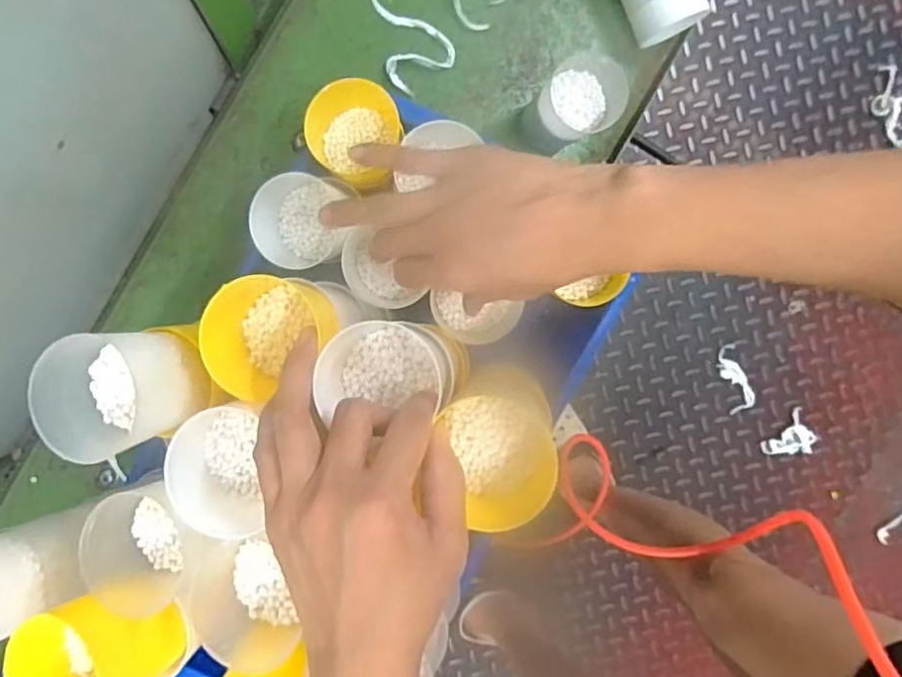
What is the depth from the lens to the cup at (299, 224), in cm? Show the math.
Edge pixels: (248, 230), (349, 231)
Real size across the line of sight ≈ 7.3 cm
Size in the image = sqrt((349 - 248)^2 + (231 - 230)^2) = 101 px
Focal length ≈ 630 px
Distance from the camera = focal length * real size / size in the image = 630 * 7.3 / 101 = 45.5 cm
